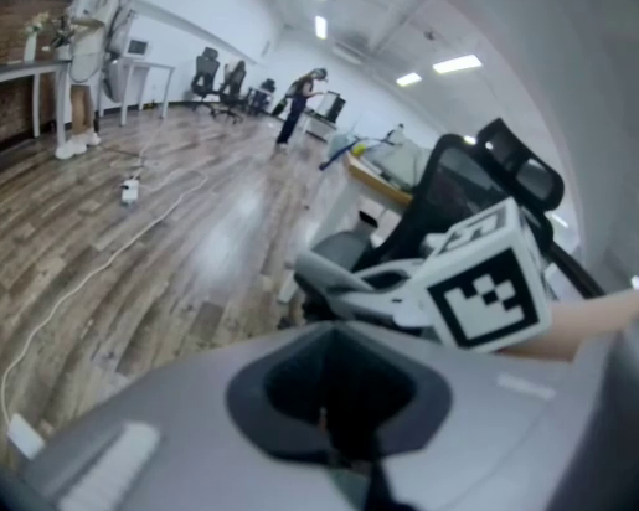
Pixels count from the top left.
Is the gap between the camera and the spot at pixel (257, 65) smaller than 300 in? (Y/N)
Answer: Y
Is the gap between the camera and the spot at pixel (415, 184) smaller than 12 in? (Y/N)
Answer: N
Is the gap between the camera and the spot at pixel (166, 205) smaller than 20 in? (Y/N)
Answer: N
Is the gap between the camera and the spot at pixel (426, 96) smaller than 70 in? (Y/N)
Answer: N
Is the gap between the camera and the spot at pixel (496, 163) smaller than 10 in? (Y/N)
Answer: N
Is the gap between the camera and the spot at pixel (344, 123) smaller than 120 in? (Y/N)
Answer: N
